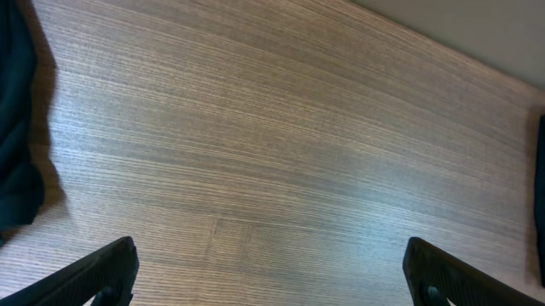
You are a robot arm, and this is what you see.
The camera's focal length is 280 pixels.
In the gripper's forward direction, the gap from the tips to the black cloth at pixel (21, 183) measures 11 centimeters.
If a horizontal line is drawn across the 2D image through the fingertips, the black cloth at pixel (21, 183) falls above it.
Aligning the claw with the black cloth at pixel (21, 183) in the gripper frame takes 19 centimeters left and 4 centimeters down.
